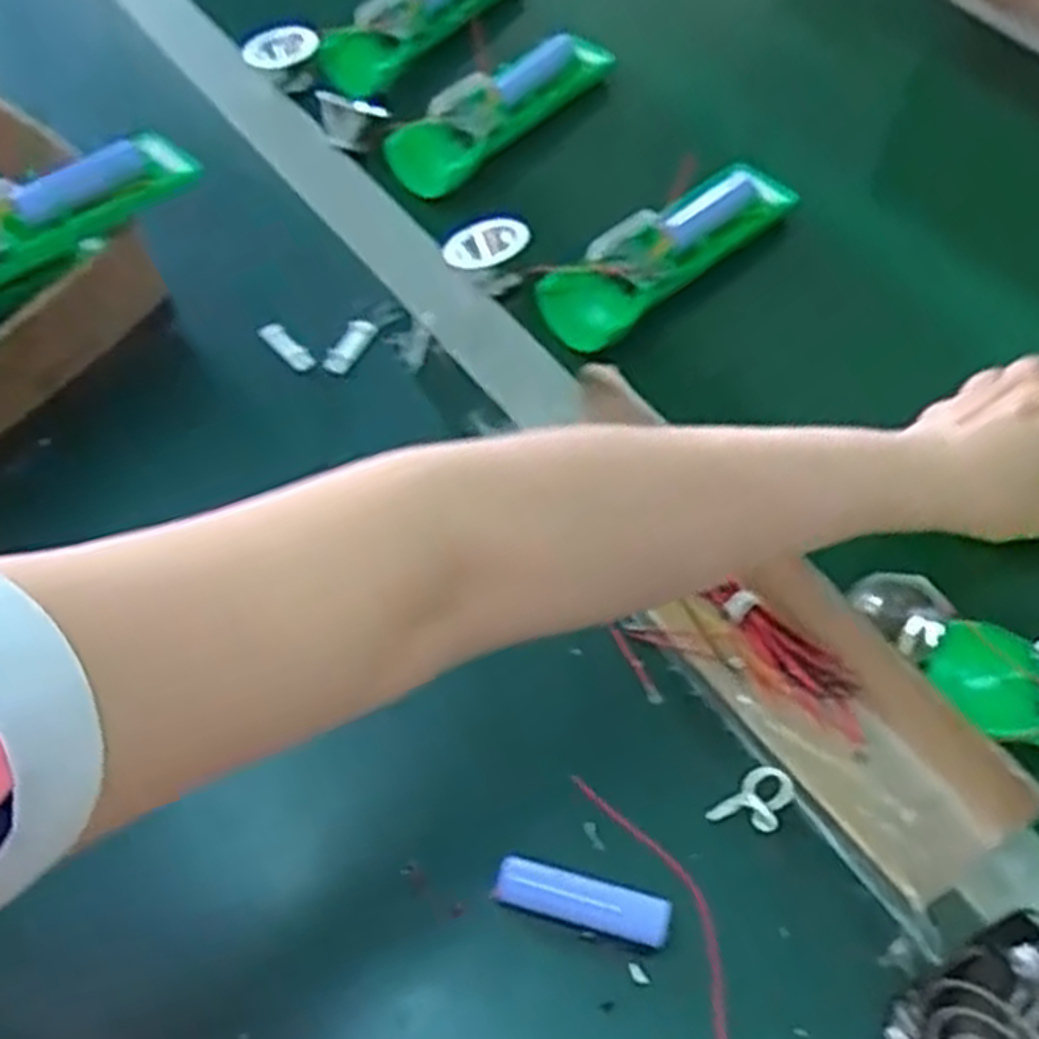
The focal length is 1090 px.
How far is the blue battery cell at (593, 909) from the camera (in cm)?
42.8
